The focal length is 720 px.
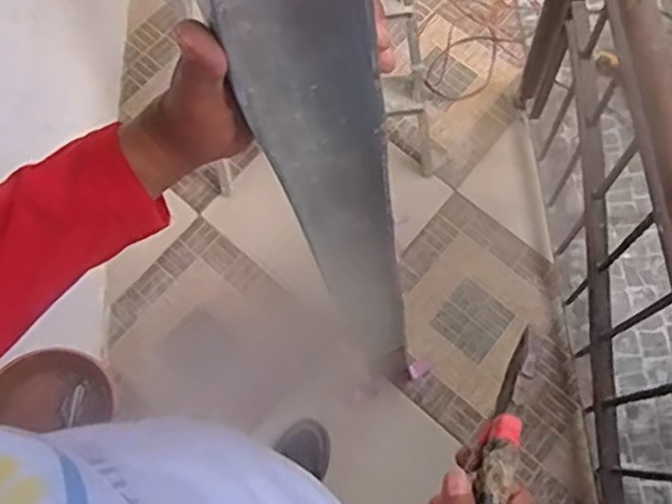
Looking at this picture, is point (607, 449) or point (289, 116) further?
point (607, 449)

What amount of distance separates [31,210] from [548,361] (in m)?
1.31

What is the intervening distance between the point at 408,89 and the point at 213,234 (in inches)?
22.55

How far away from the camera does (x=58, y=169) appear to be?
16.02 inches

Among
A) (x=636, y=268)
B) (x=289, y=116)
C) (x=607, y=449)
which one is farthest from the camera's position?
(x=636, y=268)

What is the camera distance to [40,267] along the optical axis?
427mm

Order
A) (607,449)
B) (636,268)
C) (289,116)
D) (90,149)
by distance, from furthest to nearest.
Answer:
1. (636,268)
2. (607,449)
3. (289,116)
4. (90,149)

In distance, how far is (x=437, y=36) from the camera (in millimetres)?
1746

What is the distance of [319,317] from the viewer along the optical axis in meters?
1.63

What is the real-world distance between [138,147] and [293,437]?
114.4 cm

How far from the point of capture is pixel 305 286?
1.65 metres

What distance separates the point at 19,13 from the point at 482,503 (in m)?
1.17

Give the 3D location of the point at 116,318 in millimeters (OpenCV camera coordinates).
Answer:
(-483, 138, 1699)

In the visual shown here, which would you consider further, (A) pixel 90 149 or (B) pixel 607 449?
(B) pixel 607 449

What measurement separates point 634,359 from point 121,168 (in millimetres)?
1368

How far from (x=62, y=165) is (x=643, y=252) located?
4.649 ft

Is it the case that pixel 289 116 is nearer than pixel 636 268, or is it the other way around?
pixel 289 116

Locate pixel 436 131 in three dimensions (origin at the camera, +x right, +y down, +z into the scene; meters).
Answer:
(0.250, -0.298, 1.731)

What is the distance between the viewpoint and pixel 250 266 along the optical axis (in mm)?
1689

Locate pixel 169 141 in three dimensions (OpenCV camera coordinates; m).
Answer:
(-0.089, -0.061, 0.395)

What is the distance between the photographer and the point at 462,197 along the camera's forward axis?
5.503 ft

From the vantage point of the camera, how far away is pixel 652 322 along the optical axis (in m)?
1.52

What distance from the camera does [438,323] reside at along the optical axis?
159.4 centimetres
